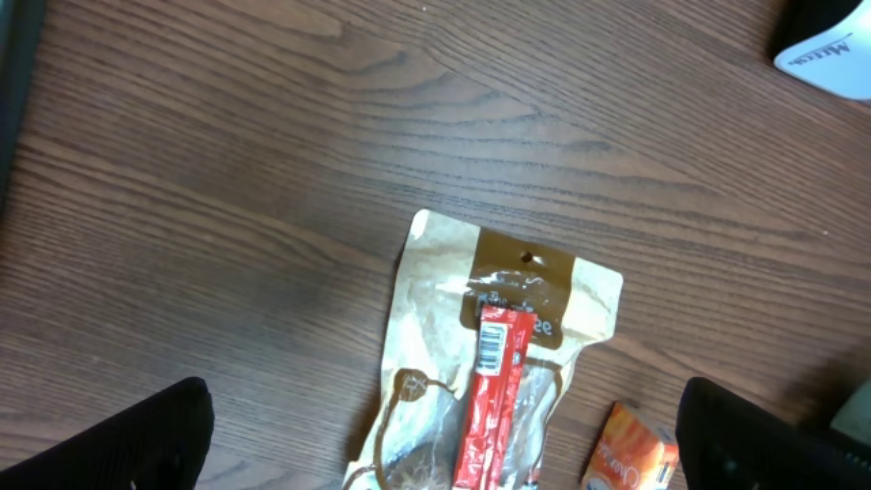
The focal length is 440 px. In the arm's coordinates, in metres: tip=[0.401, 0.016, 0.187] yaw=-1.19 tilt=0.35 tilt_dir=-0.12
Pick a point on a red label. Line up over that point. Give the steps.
Red label: at (497, 396)
Spot straight below the gripper: (384, 253)
Error right in the image: about 0.065 m
Error up in the image: about -0.085 m
Image right, in the arm's axes = (cos(yaw), sin(yaw)) = (cos(-1.19), sin(-1.19)) = (0.372, -0.928)
Image up, in the arm's axes = (-sin(yaw), cos(yaw)) = (0.928, 0.372)
Move = error right * image right + error up * image up = 0.065 * (0.372, -0.928) + (-0.085) * (0.928, 0.372) = (-0.055, -0.092) m
Target = tip + move = (0.401, 0.016) + (-0.055, -0.092) = (0.346, -0.076) m
Length of the move = sqrt((-0.055)^2 + (-0.092)^2) = 0.107 m
Already lined up (within 0.02 m)? 0.107 >= 0.02, so no
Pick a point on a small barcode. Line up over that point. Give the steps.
Small barcode: at (490, 345)
Spot straight below the gripper: (384, 253)
Error right in the image: about 0.059 m
Error up in the image: about -0.051 m
Image right, in the arm's axes = (cos(yaw), sin(yaw)) = (cos(-1.19), sin(-1.19)) = (0.372, -0.928)
Image up, in the arm's axes = (-sin(yaw), cos(yaw)) = (0.928, 0.372)
Move = error right * image right + error up * image up = 0.059 * (0.372, -0.928) + (-0.051) * (0.928, 0.372) = (-0.025, -0.074) m
Target = tip + move = (0.401, 0.016) + (-0.025, -0.074) = (0.376, -0.058) m
Length of the move = sqrt((-0.025)^2 + (-0.074)^2) = 0.078 m
Already lined up (within 0.02 m)? 0.078 >= 0.02, so no
